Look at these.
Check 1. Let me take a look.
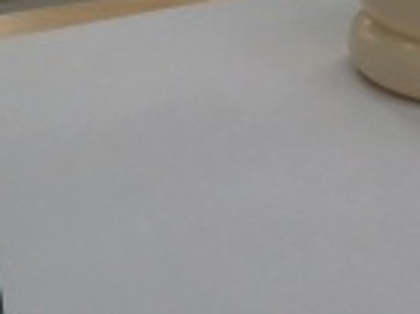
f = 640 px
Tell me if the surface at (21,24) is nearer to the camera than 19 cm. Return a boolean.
false
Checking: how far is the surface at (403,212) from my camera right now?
25.2 cm
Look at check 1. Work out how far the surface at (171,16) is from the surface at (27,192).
22.2 cm
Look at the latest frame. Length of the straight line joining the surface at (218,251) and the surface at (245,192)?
3.9 cm
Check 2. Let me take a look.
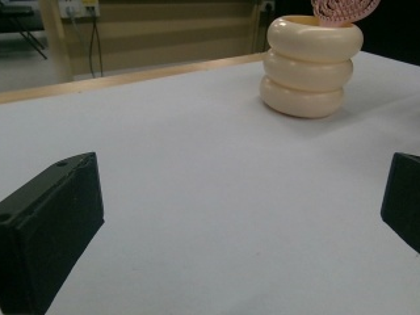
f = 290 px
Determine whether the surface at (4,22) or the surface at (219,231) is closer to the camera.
the surface at (219,231)
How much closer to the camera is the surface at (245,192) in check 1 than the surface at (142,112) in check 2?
6.9 cm
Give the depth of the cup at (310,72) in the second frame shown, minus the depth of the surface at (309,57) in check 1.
-8.6 cm
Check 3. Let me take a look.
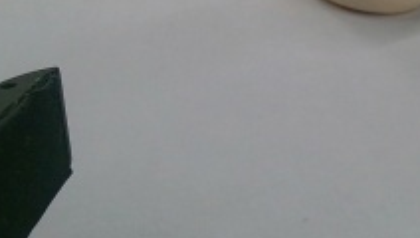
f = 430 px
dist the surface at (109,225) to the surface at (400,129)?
15.1 cm
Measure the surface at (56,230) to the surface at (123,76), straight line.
10.5 cm
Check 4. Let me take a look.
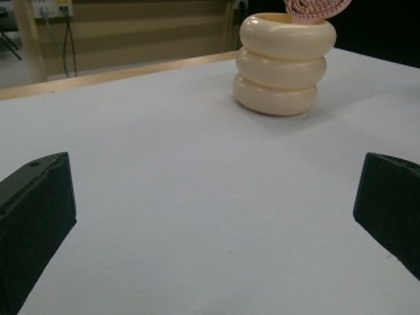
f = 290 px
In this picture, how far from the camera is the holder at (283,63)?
31.0 cm
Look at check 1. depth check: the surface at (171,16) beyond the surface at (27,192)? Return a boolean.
true
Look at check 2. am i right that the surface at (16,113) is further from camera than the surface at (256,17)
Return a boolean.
false
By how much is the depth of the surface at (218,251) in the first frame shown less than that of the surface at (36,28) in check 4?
100.5 cm
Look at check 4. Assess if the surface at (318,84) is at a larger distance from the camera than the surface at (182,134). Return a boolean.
true
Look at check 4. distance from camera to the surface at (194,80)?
42.9 cm
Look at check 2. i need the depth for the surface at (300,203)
21.5 cm
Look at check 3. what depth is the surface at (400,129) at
22.1 cm
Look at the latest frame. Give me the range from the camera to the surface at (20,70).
234.2 cm
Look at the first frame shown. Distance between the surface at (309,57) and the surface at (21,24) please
20.9 cm
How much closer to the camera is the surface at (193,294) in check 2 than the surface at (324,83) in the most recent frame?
30.9 cm
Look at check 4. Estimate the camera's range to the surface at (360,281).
17.2 cm
